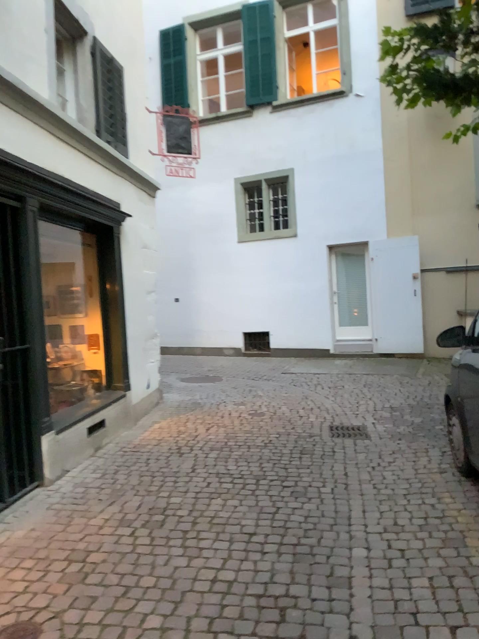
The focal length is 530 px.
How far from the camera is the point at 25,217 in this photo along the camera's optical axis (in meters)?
4.04

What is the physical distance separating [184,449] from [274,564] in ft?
7.06

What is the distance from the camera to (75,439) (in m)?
4.50

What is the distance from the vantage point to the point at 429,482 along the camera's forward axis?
12.3 ft

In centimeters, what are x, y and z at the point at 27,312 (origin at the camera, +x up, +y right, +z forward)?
(0, -162, 406)

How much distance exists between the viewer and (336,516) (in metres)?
3.29

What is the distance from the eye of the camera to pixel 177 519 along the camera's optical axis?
331cm

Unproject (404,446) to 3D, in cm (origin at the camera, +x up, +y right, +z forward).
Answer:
(-117, 144, 459)

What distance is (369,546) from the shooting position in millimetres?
2879

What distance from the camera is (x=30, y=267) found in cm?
407

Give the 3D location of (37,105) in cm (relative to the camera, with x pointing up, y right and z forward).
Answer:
(167, -162, 426)

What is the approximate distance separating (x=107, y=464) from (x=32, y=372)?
0.99 meters

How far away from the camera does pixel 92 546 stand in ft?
9.76

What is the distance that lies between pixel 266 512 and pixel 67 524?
125 cm

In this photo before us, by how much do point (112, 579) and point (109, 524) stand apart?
2.13 ft

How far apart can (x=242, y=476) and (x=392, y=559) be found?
1.54 metres

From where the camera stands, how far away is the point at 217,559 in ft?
9.16
